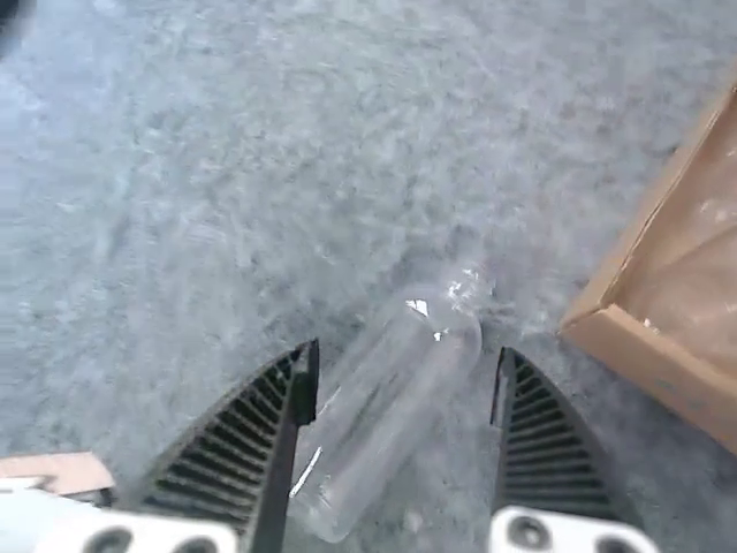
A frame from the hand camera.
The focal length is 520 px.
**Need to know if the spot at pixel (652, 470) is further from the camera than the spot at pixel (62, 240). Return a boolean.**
False

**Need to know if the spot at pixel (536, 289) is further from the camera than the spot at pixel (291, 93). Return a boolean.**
False

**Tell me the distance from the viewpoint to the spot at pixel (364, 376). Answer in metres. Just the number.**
0.232

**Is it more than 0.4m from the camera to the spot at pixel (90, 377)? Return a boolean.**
False

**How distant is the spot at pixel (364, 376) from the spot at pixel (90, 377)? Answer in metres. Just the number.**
0.130

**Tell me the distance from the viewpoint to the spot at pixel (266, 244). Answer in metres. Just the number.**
0.252

